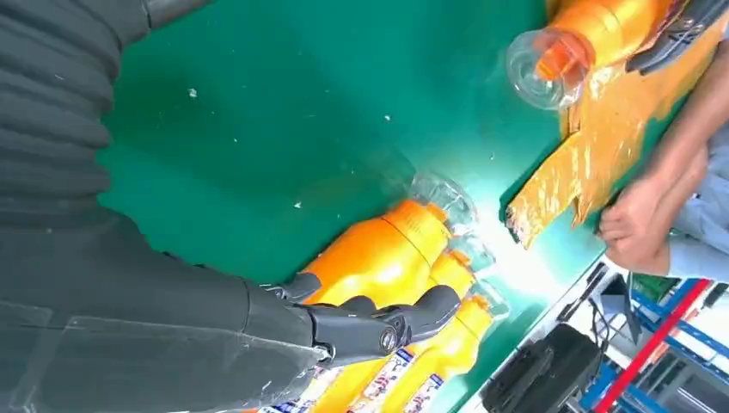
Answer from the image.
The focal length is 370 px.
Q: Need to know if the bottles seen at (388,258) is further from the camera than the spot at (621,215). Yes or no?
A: No
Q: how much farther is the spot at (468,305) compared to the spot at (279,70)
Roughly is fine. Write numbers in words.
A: Two hundred fifteen millimetres
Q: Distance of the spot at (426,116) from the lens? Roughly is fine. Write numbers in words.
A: Two hundred eighty-one millimetres
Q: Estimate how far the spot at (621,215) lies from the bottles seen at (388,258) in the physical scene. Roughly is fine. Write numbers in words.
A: Four hundred ninety-two millimetres
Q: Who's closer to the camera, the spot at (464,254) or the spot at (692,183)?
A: The spot at (464,254)
